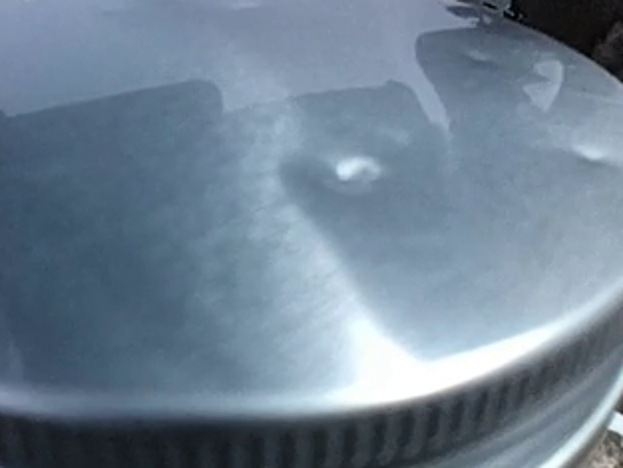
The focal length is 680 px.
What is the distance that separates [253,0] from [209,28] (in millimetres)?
12

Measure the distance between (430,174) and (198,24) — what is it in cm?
3.5

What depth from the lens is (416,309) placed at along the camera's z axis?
0.037 m

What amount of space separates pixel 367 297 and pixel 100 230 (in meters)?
0.016

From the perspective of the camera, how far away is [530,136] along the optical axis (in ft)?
0.174

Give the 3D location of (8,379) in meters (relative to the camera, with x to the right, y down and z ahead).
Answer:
(-0.014, 0.007, 0.030)

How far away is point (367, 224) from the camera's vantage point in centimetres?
4.2

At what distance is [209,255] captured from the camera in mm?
39

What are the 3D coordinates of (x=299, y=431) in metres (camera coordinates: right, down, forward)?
(0.000, 0.009, 0.032)

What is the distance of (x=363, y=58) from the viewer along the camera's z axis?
64 millimetres

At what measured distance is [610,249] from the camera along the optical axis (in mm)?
42

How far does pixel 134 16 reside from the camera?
0.233ft

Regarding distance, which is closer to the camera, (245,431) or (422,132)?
(245,431)

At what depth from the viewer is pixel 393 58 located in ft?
0.212

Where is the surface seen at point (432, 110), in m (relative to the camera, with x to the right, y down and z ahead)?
(0.010, -0.010, 0.056)

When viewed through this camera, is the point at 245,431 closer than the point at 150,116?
Yes

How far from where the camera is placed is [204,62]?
6.0 centimetres

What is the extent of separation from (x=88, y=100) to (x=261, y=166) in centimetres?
1.7

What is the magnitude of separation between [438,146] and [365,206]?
1.0cm
